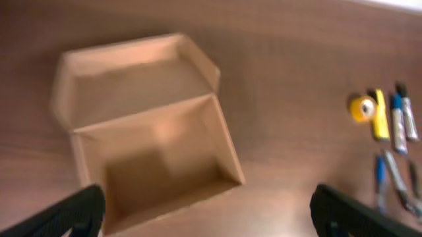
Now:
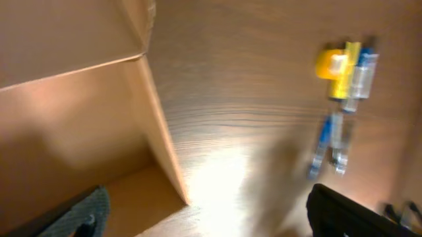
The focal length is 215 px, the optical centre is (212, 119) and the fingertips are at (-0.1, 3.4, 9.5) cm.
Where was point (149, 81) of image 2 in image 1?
[221, 114]
